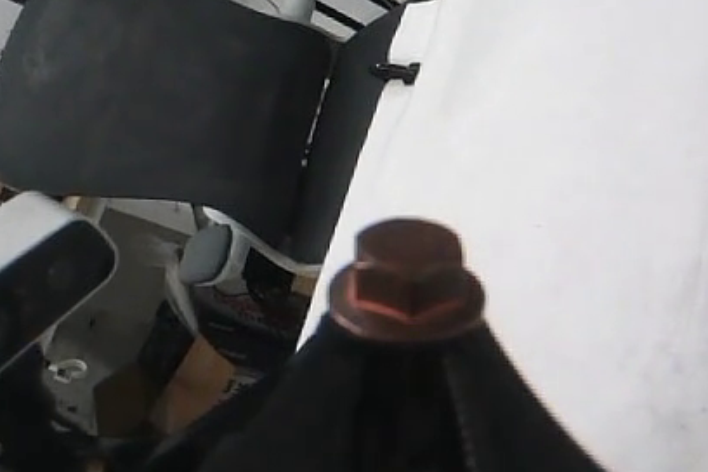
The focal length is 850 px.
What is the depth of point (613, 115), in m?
0.537
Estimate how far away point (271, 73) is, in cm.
163.3
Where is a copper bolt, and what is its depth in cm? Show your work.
Location: (408, 288)
Edges: (334, 280), (478, 280)
Span in the image = 478 - 334 = 144 px
Real span ~ 1.8 cm
Distance = focal length * real span / span in the image = 850 * 1.8 / 144 = 10.6 cm
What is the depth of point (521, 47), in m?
0.647
